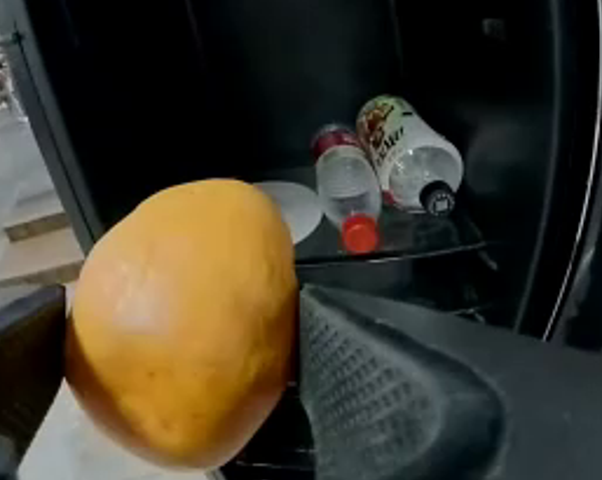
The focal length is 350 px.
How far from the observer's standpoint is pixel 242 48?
0.449m

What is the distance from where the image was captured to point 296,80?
485 millimetres

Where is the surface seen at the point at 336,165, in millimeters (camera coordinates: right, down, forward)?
(42, -83, 417)

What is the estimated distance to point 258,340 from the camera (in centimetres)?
11.1

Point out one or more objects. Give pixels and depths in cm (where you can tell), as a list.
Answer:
- orange mango (186, 324): 10.0 cm
- open black fridge (591, 52)
- white plate (291, 211)

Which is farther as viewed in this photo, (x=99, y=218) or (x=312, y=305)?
(x=99, y=218)

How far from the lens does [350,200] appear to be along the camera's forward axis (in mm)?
403

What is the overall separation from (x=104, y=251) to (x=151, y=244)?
0.64 inches

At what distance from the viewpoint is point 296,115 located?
51.8cm

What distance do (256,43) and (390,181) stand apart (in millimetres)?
265

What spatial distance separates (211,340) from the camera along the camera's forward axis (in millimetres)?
102

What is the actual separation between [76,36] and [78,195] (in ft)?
0.428

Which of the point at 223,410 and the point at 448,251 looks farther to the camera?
the point at 448,251

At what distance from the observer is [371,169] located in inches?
15.95

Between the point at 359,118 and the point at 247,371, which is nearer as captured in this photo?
the point at 247,371

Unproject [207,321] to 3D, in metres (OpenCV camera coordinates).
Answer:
(-0.025, 0.024, 0.102)

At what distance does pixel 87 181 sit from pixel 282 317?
205mm

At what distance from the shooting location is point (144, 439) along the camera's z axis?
0.103m
